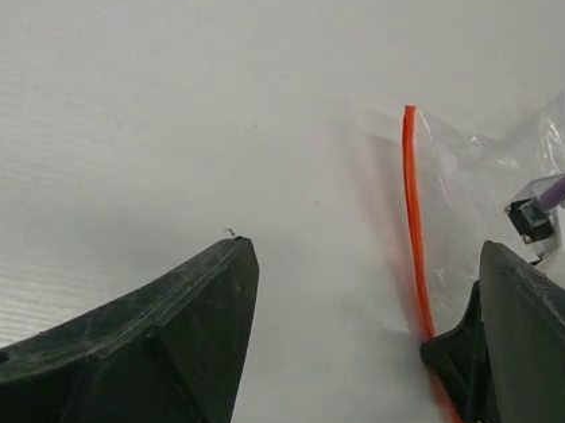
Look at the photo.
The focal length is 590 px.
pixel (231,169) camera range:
40.0 centimetres
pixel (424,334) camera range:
43.3 centimetres
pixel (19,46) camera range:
36.0 centimetres
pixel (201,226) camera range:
37.8 centimetres
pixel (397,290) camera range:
43.4 centimetres
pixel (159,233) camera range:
36.5 centimetres
